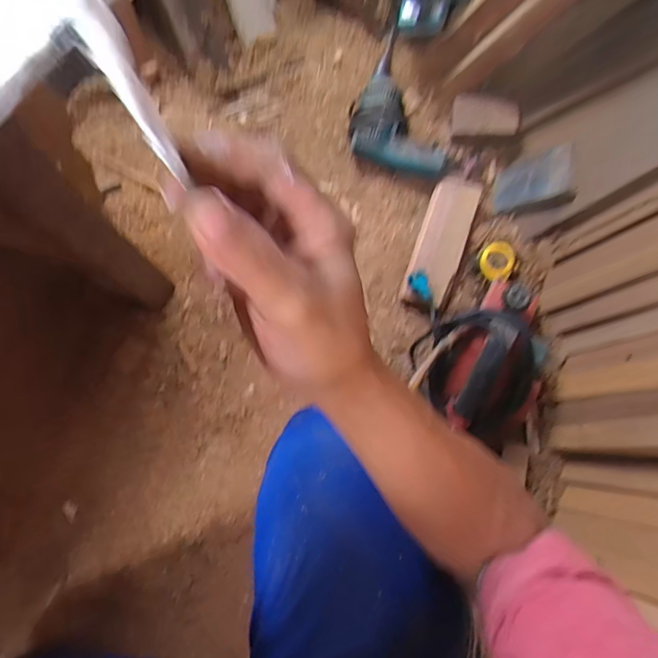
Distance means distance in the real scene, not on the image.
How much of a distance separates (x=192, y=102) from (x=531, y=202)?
0.647m

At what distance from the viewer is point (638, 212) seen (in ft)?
2.041

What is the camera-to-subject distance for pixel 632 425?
1.952 feet

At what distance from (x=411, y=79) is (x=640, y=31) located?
36.4 centimetres

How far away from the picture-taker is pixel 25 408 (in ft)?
2.423

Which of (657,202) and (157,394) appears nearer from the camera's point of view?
(657,202)

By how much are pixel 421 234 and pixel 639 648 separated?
2.139ft

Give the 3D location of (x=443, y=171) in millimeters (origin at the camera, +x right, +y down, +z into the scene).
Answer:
(191, -264, 801)

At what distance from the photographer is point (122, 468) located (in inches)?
29.69

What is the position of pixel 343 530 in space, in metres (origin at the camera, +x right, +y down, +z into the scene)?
(0.012, 0.164, 0.388)

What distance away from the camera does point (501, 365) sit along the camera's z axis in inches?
24.91

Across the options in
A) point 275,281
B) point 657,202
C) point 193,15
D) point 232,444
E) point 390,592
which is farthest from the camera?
point 193,15

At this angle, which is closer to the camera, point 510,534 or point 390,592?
point 510,534

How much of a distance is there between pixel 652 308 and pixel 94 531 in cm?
87.8

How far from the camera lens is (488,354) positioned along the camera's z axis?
24.47 inches

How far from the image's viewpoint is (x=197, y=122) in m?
0.896

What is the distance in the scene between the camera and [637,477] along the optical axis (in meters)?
0.605

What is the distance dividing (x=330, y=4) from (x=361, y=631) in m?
1.023

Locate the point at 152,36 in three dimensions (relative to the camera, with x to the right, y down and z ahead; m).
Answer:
(-0.340, -0.561, 0.917)

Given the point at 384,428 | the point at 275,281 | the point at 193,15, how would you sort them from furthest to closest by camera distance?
the point at 193,15 > the point at 384,428 > the point at 275,281

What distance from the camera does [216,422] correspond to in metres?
0.771

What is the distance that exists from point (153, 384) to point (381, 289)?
0.414 m

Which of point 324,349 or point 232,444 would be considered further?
point 232,444
